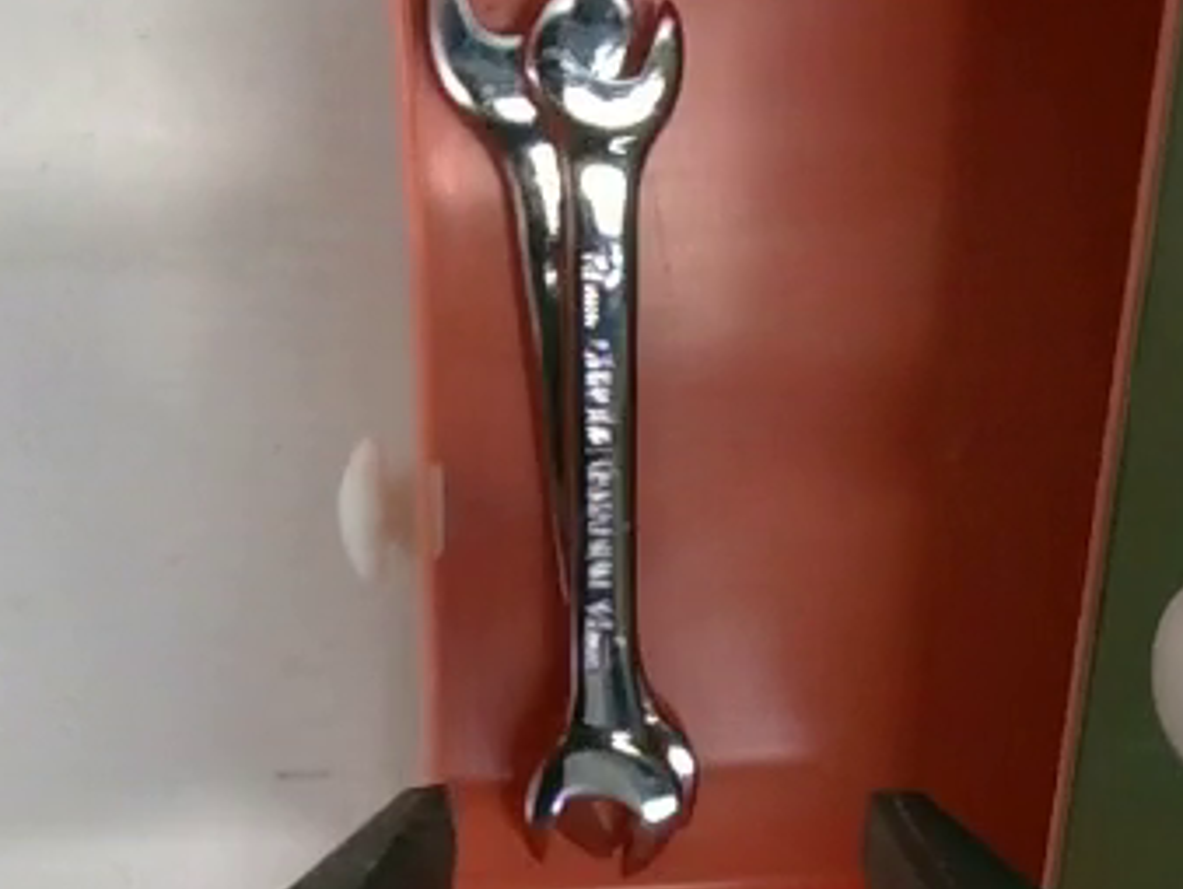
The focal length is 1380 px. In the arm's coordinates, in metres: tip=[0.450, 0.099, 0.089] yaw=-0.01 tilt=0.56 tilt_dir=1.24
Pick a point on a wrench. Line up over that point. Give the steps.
Wrench: at (621, 775)
Going straight down, the gripper lands at: (549, 571)
Error right in the picture ≈ 0.011 m
Error up in the picture ≈ -0.038 m
Picture right, in the arm's axes = (cos(yaw), sin(yaw)) = (cos(-0.01), sin(-0.01)) = (1.000, -0.010)
Picture up, in the arm's axes = (-sin(yaw), cos(yaw)) = (0.010, 1.000)
Move = error right · picture right + error up · picture up = 0.011 · (1.000, -0.010) + (-0.038) · (0.010, 1.000) = (0.011, -0.038) m
Goal = tip + move = (0.450, 0.099) + (0.011, -0.038) = (0.461, 0.061) m
Distance to move = √(0.011² + (-0.038)²) = 0.040 m
Lined up before moving (within 0.02 m)? 0.040 ≥ 0.02, so no
